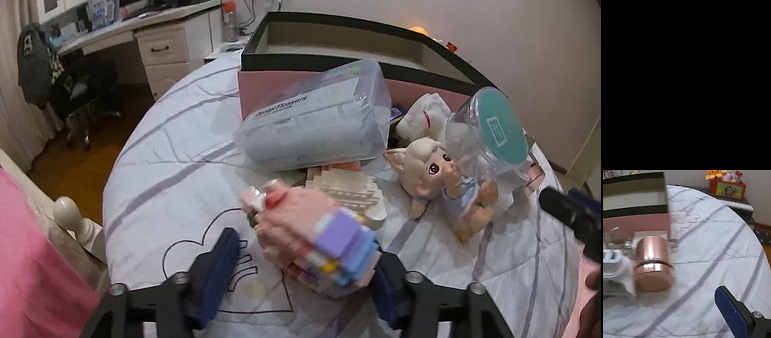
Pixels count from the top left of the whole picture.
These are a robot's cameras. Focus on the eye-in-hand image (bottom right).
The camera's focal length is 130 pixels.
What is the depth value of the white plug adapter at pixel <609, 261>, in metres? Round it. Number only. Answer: 0.11
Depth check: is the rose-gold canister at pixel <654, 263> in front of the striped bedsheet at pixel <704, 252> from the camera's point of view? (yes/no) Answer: Yes
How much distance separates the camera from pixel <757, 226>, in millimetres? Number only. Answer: 1555
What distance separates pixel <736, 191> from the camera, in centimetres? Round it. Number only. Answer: 108
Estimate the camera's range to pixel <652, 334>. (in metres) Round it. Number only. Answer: 0.11
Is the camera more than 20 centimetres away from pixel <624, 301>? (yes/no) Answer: No
